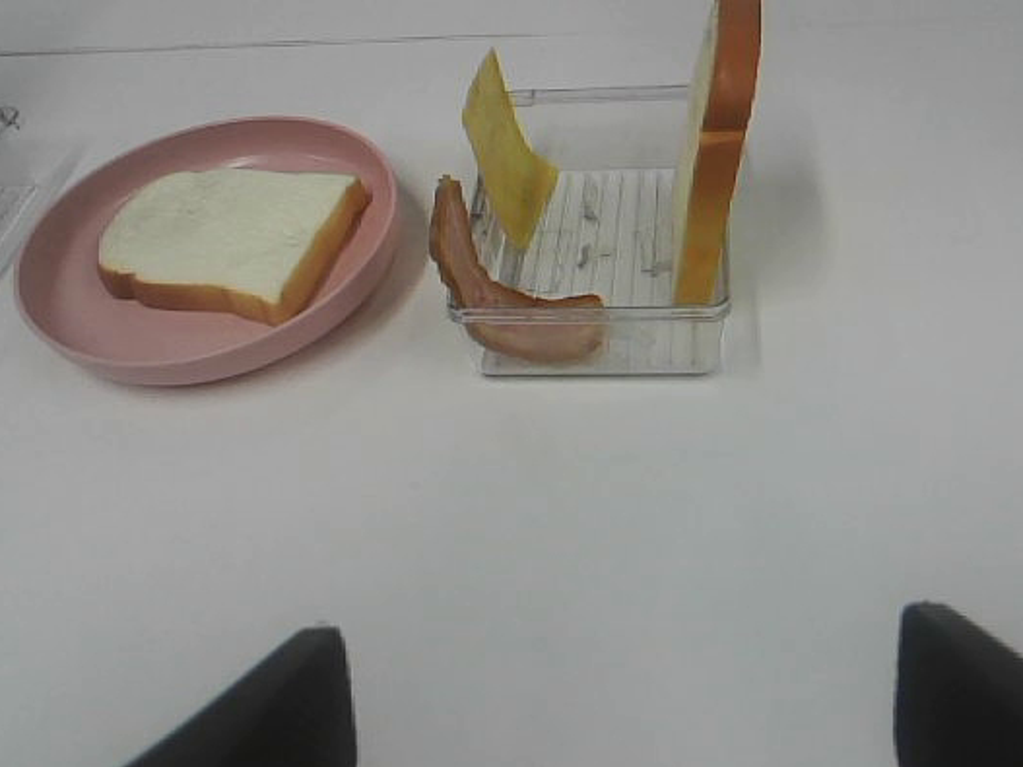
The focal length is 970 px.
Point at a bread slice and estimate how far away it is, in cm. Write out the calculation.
Location: (241, 241)
Endpoints: (102, 237), (338, 250)
Span in pixels = sqrt((338 - 102)**2 + (250 - 237)**2) = 236 px
Actual span ~ 12.6 cm
Depth = focal length * actual span / span in pixels = 970 * 12.6 / 236 = 51.8 cm
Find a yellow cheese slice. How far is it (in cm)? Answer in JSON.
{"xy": [521, 179], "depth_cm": 54.4}
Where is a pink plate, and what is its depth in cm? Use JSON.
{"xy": [129, 340], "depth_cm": 50.3}
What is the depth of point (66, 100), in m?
0.66
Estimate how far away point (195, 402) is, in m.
0.48
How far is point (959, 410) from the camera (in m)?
0.45
